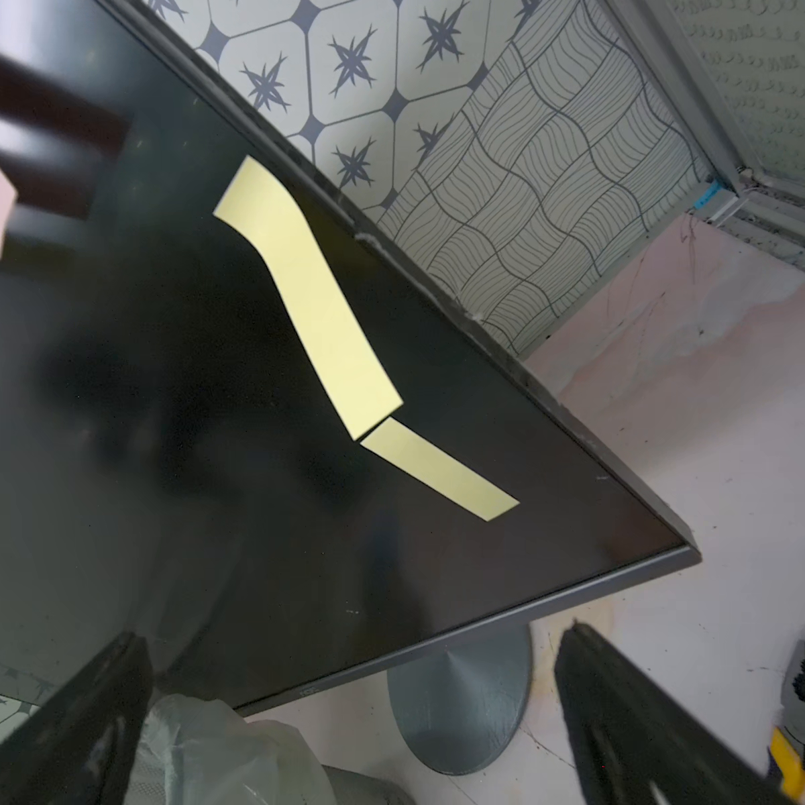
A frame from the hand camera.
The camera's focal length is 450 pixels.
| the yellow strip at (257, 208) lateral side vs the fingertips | left |
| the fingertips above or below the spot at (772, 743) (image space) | above |
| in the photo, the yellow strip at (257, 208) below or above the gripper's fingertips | above |
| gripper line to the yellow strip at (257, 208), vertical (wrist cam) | up by 75 mm |
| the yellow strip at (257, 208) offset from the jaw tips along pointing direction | 70 mm |
